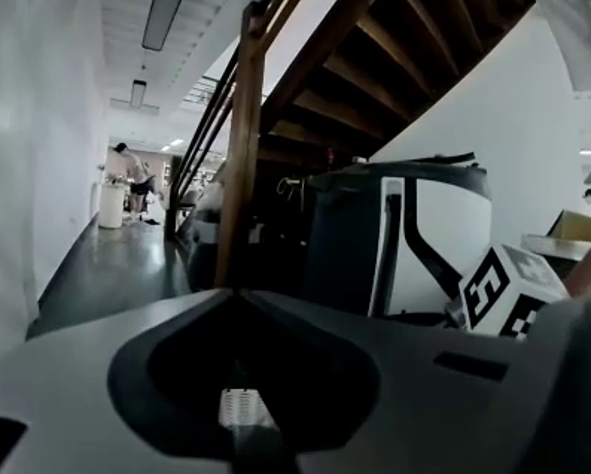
How much further from the lens than point (296, 24) is point (67, 286)?
a. 167 mm
b. 347 mm
-> a
How much further from the lens than the wooden stair located at (375, 24) is point (288, 136)?
a. 996 mm
b. 567 mm
-> b
How much further from the lens than point (33, 60) is point (115, 11)?
a. 405 mm
b. 640 mm
-> b
what is distance of point (365, 206) to the camera
a. 1264 mm
b. 799 mm
-> b
